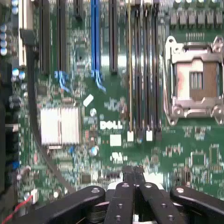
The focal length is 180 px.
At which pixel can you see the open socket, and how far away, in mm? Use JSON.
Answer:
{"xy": [197, 81], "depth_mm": 206}

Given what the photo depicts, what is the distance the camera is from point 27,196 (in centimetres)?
22.5

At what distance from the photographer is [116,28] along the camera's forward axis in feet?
0.71

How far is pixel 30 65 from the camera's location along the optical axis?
0.21 m

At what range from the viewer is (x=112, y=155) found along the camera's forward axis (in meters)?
0.22

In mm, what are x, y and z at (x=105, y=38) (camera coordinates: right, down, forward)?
(-8, -88, 221)

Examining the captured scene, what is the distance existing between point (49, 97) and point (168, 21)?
0.17 meters

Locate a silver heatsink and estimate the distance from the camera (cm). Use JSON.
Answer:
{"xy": [59, 126], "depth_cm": 22.1}

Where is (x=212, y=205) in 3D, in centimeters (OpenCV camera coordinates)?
(4.7, 4.4, 8.2)

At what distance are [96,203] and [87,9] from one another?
0.22 metres

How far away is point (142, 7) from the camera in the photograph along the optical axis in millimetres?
215

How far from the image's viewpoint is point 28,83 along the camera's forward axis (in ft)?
0.70

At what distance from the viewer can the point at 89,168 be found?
22.0 cm

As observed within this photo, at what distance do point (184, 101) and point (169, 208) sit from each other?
151mm

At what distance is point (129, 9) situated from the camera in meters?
0.21

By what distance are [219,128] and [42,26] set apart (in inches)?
9.47
